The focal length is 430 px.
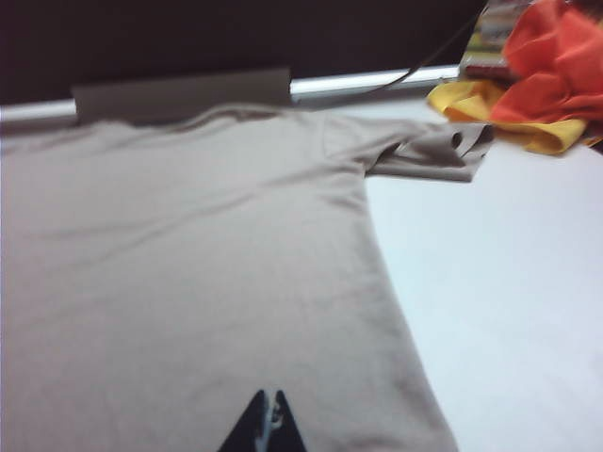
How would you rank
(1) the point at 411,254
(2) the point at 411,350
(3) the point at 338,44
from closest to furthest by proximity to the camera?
(2) the point at 411,350
(1) the point at 411,254
(3) the point at 338,44

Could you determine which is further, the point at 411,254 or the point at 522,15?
the point at 522,15

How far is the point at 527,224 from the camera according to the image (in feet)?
1.316

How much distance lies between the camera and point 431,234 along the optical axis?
399mm

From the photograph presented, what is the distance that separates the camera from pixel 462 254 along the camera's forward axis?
37.2 cm

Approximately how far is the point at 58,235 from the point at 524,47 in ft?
1.924

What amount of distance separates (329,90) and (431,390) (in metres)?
0.596

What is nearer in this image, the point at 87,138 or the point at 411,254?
the point at 411,254

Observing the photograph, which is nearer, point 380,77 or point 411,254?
point 411,254

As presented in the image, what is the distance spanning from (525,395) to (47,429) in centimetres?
29.3

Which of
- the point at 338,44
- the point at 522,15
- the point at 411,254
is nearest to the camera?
the point at 411,254

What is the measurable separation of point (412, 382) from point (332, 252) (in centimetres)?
14.5

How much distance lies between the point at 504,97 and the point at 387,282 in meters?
0.360

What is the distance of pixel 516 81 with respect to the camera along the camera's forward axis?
1.882ft

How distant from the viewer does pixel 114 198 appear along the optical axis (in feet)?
1.624

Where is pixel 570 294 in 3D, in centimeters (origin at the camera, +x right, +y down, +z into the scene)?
(19.9, 5.3, 32.5)

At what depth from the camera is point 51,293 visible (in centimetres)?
36.6

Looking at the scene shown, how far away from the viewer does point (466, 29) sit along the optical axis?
0.728 metres

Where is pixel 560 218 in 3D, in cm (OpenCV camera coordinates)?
(23.8, -0.5, 40.4)

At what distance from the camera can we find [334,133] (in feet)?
2.001

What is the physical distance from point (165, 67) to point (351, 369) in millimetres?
629

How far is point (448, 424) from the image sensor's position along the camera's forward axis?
0.248 metres

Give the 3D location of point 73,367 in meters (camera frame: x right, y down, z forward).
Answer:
(-0.164, 0.100, 0.302)
